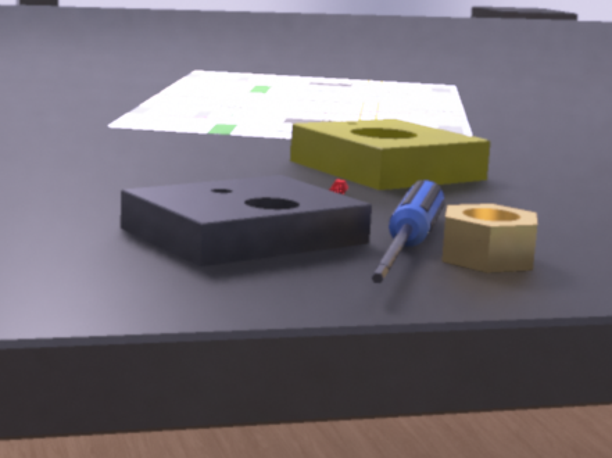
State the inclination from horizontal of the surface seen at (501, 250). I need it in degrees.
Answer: 90
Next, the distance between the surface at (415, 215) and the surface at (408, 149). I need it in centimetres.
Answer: 11.4
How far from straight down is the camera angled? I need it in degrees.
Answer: 76
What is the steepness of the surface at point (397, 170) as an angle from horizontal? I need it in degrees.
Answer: 90
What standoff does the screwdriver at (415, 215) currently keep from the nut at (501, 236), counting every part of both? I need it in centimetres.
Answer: 0.6
